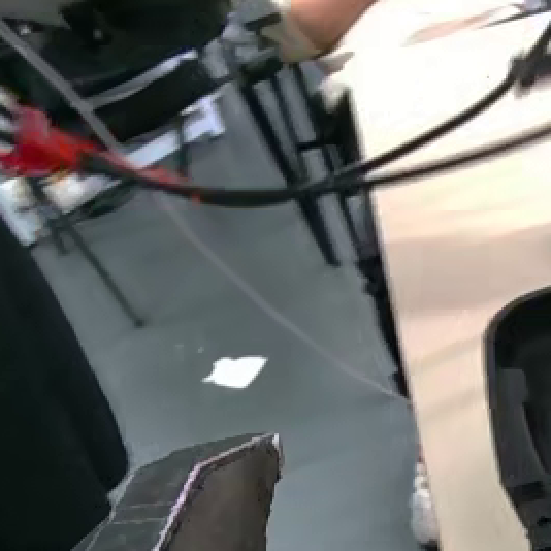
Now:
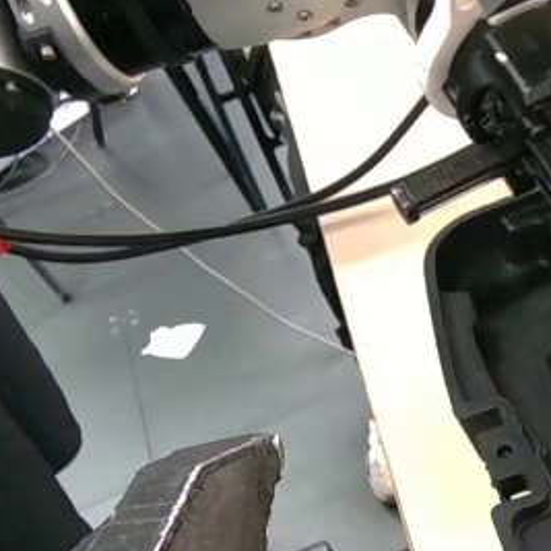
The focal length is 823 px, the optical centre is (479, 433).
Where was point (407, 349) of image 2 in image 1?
[462, 416]
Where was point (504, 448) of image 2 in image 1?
[544, 520]
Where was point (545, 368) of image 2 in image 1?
out of view
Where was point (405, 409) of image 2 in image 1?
[456, 473]
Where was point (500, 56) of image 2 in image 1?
moved
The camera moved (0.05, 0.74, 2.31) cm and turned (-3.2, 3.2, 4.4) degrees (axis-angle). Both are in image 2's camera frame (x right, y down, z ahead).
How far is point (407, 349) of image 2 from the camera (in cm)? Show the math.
Same point in image 1: (462, 416)
Lens distortion: small
Without the rotation = (462, 416) rotated by (3.2, -3.2, -4.4) degrees = (413, 373)
Disparity in y = 373 - 349 = 24 px
Pixels from centre = 373 - 433 = -60 px
Depth = (focal length * move down - pixels from centre * move ahead) / disparity = (823 * 0.74 - (-60) * 2.31) / 24 = (609.02 - (-138.6)) / 24 = 747.62 / 24 = 31.2 cm
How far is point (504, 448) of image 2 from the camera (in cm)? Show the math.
Same point in image 1: (544, 520)
Lens distortion: small
Without the rotation = (544, 520) rotated by (3.2, -3.2, -4.4) degrees = (502, 470)
Disparity in y = 470 - 448 = 22 px
Pixels from centre = 470 - 433 = 37 px
Depth = (focal length * move down - pixels from centre * move ahead) / disparity = (823 * 0.74 - 37 * 2.31) / 22 = (609.02 - 85.47) / 22 = 523.55 / 22 = 23.8 cm
